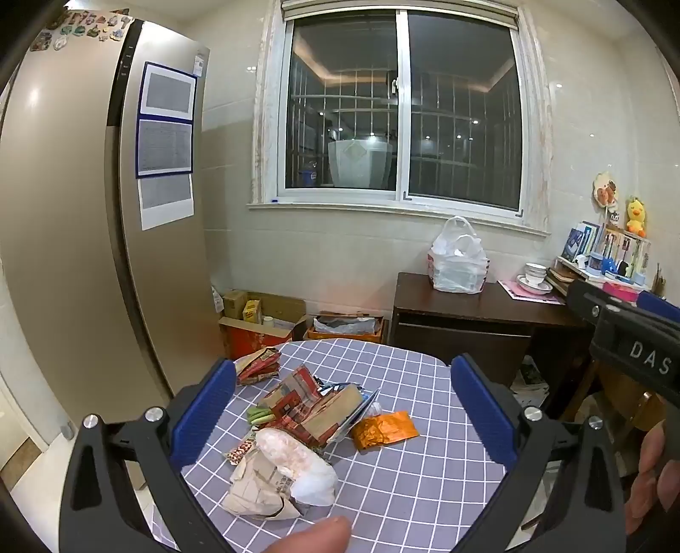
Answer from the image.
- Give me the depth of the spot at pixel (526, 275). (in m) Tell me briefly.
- It's 1.081 m away.
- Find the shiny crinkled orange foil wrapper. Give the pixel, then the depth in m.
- (385, 430), 0.361 m
